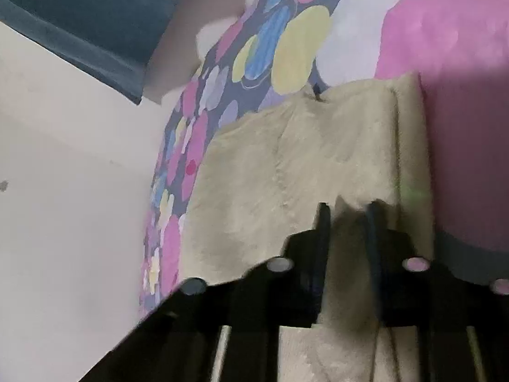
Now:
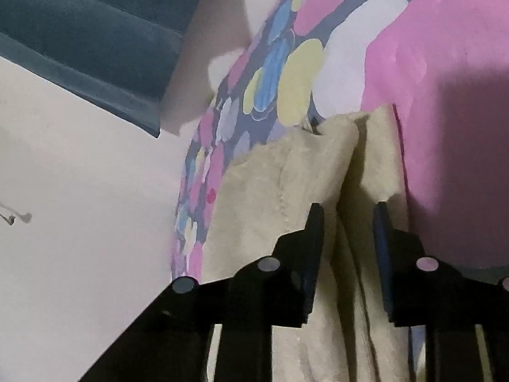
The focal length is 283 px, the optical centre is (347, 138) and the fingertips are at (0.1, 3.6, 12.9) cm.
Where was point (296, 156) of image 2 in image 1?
[299, 122]
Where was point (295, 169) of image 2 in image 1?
[296, 136]
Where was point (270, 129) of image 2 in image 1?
[263, 97]
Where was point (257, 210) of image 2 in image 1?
[249, 181]
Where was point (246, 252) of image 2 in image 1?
[234, 228]
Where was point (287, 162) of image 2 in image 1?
[287, 128]
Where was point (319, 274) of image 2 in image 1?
[327, 272]
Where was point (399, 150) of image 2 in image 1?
[423, 119]
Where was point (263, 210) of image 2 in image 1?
[257, 181]
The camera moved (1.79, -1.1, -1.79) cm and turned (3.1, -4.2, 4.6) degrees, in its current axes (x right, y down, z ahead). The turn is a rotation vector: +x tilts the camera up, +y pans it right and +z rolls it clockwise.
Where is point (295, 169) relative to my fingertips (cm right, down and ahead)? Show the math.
In image 1: (296, 136)
Lens distortion: small
Without the rotation = (296, 136) rotated by (-3.1, 4.2, -4.6) degrees = (318, 154)
Parallax in x = 318 − 295 = 23 px
Pixels from centre = 318 − 347 = -29 px
Depth = (focal length × move right − pixels from centre × move ahead) ÷ parallax = (283 × 1.79 − (-29) × (-1.79)) ÷ 23 = (506.57 − 51.91) ÷ 23 = 454.66 ÷ 23 = 19.8 cm
Right of the camera ≈ -3.8 cm
Down from the camera ≈ 2.2 cm
Offset = (right, down, depth) − fingertips = (-3.8, 2.2, 19.8) − (0.1, 3.6, 12.9) = (-3.9, -1.4, 6.9) cm
Would the fingertips close on that exact spot? no
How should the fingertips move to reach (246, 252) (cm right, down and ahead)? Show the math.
In image 1: (234, 228)
Lens distortion: noticeable, but triangulation still works here
Without the rotation = (234, 228) rotated by (-3.1, 4.2, -4.6) degrees = (264, 251)
Parallax in x = 264 − 246 = 18 px
Pixels from centre = 264 − 347 = -83 px
Depth = (focal length × move right − pixels from centre × move ahead) ÷ parallax = (283 × 1.79 − (-83) × (-1.79)) ÷ 18 = (506.57 − 148.57) ÷ 18 = 358 ÷ 18 = 19.9 cm
Right of the camera ≈ -7.9 cm
Down from the camera ≈ 9.0 cm
Offset = (right, down, depth) − fingertips = (-7.9, 9.0, 19.9) − (0.1, 3.6, 12.9) = (-8.0, 5.4, 7.0) cm
Would the fingertips close on that exact spot? no
